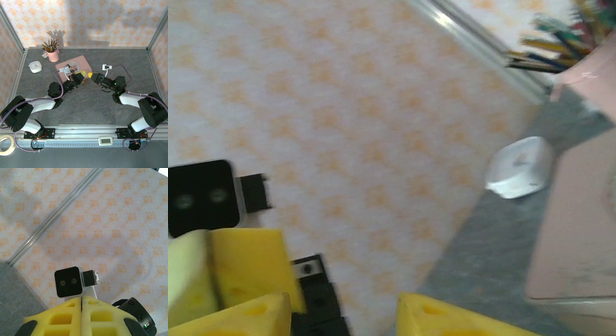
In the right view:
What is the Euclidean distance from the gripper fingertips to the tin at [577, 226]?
Approximately 0.267 m.

